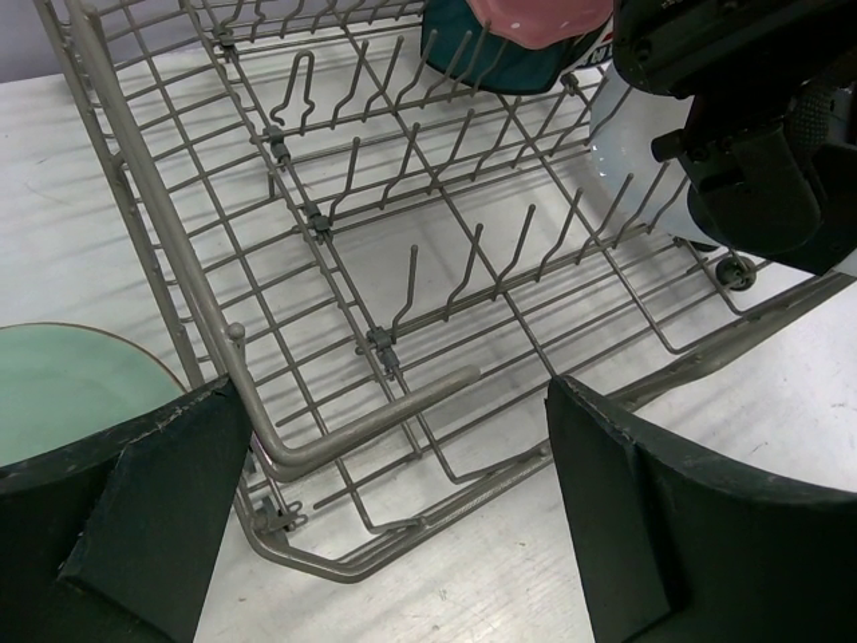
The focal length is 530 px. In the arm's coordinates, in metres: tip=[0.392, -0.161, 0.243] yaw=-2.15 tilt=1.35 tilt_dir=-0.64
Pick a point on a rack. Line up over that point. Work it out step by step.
Rack: at (384, 241)
Going straight down, the gripper lands at: (397, 388)
Gap right in the picture ≈ 0.031 m (as if seen from straight overhead; perspective puts the point's pixel left of the landing spot)
Gap up in the picture ≈ 0.202 m
Picture right, in the arm's axes = (cos(yaw), sin(yaw)) = (cos(-2.15), sin(-2.15)) = (-0.547, -0.837)
Picture up, in the arm's axes = (-sin(yaw), cos(yaw)) = (0.837, -0.547)
Move = gap right × picture right + gap up × picture up = 0.031 × (-0.547, -0.837) + 0.202 × (0.837, -0.547) = (0.152, -0.136) m
Goal = tip + move = (0.392, -0.161) + (0.152, -0.136) = (0.544, -0.297) m
Distance to move = √(0.152² + (-0.136)²) = 0.204 m
Already lined up (within 0.02 m)? 0.204 ≥ 0.02, so no
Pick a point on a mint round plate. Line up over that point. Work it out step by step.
Mint round plate: at (72, 381)
Going straight down, the gripper lands at: (397, 388)
Gap right in the picture ≈ -0.168 m
Gap up in the picture ≈ 0.065 m
Picture right, in the arm's axes = (cos(yaw), sin(yaw)) = (cos(-2.15), sin(-2.15)) = (-0.547, -0.837)
Picture up, in the arm's axes = (-sin(yaw), cos(yaw)) = (0.837, -0.547)
Move = gap right × picture right + gap up × picture up = -0.168 × (-0.547, -0.837) + 0.065 × (0.837, -0.547) = (0.146, 0.105) m
Goal = tip + move = (0.392, -0.161) + (0.146, 0.105) = (0.538, -0.056) m
Distance to move = √(0.146² + 0.105²) = 0.180 m
Already lined up (within 0.02 m)? 0.180 ≥ 0.02, so no
